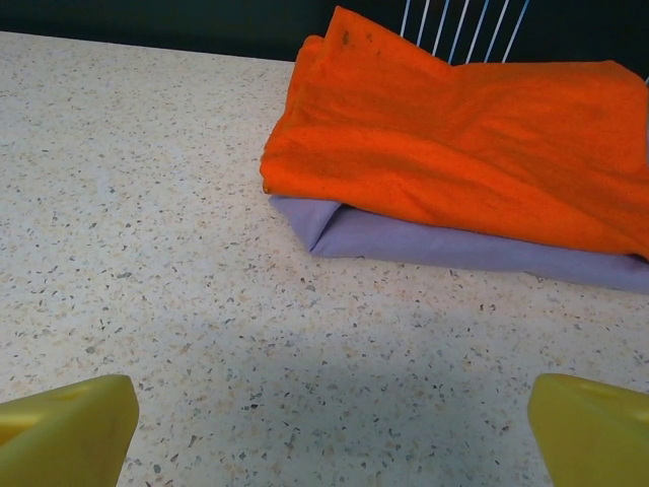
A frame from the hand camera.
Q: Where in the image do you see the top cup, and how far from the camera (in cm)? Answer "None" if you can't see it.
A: None
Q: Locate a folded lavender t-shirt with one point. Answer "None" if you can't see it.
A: column 445, row 250
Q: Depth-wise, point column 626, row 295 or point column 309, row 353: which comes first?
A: point column 309, row 353
